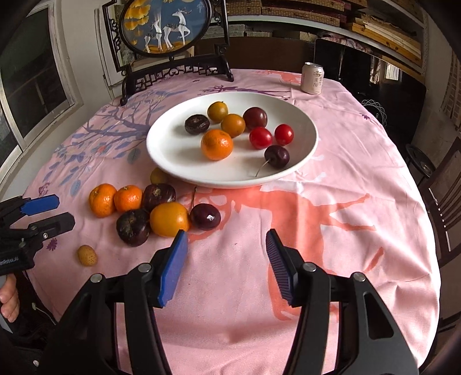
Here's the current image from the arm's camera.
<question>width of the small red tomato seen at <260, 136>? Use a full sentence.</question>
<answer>The small red tomato seen at <260, 136> measures 1.2 in across.</answer>
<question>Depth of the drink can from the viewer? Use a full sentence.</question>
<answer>The z-distance from the camera to the drink can is 14.4 in.</answer>
